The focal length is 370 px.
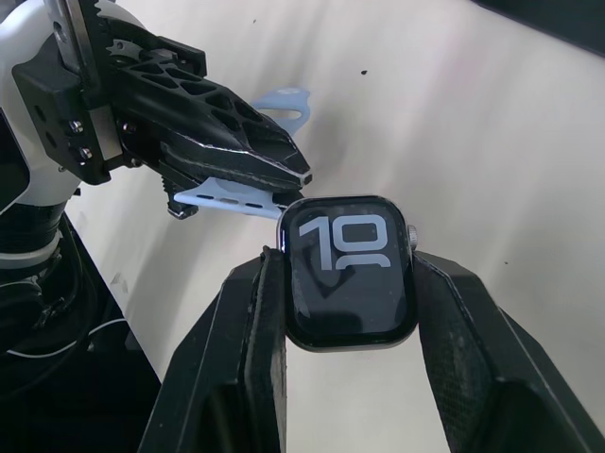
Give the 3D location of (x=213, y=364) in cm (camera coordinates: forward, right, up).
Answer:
(5.9, -1.4, -2.2)

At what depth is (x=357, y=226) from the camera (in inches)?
3.77

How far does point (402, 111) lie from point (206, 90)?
10.1 centimetres

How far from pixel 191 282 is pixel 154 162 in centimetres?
16.0

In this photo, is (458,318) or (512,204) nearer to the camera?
(458,318)

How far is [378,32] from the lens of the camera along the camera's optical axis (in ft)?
0.64

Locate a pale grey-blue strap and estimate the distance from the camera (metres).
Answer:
[227,196], 0.114 metres

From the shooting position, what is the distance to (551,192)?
12.9cm

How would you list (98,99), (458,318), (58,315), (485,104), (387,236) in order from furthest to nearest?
1. (58,315)
2. (485,104)
3. (98,99)
4. (387,236)
5. (458,318)

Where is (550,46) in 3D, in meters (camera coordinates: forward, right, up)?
(0.138, 0.093, 0.067)

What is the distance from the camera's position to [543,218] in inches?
5.07

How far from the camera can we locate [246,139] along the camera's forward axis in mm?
105

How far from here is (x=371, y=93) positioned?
0.19 meters

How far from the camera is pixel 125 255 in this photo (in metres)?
0.36

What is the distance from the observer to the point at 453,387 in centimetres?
6.9

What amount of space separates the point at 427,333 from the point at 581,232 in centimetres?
7.5

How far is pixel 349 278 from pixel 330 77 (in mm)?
156

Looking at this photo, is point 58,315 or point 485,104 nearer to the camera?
point 485,104
